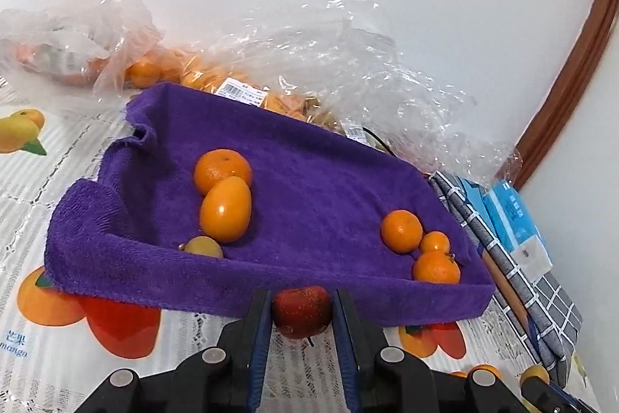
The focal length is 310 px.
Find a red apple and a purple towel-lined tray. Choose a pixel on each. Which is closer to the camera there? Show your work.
Red apple: pixel (302, 311), depth ≈ 11.1 cm
Purple towel-lined tray: pixel (314, 226), depth ≈ 25.0 cm
Compare the depths: 11.1 < 25.0
Closer: red apple
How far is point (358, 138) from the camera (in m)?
0.388
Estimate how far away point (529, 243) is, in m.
0.331
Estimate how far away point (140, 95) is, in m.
0.234
